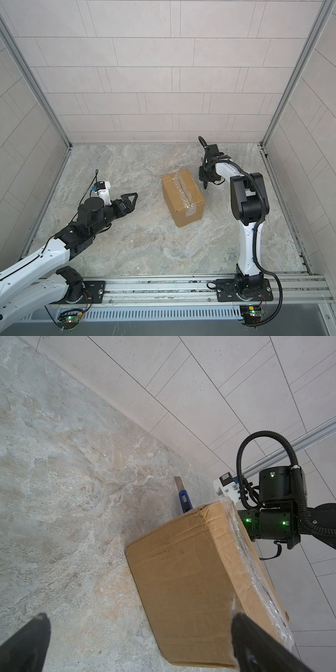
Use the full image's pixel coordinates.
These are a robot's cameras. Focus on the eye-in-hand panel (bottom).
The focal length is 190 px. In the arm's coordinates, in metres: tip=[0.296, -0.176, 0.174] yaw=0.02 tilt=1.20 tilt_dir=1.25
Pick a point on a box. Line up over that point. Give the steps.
Box: pixel (185, 583)
Going straight down, the gripper lands at: (33, 641)
Error right in the image ≈ 0.144 m
Error up in the image ≈ 0.060 m
Image right, in the arm's axes = (cos(yaw), sin(yaw)) = (cos(0.02), sin(0.02)) = (1.000, 0.020)
Image up, in the arm's axes = (-sin(yaw), cos(yaw)) = (-0.020, 1.000)
Move = error right × image right + error up × image up = 0.144 × (1.000, 0.020) + 0.060 × (-0.020, 1.000) = (0.143, 0.063) m
Goal = tip + move = (0.296, -0.176) + (0.143, 0.063) = (0.439, -0.113) m
Distance to move = √(0.143² + 0.063²) = 0.156 m
Lined up already (within 0.02 m)? 0.156 ≥ 0.02, so no
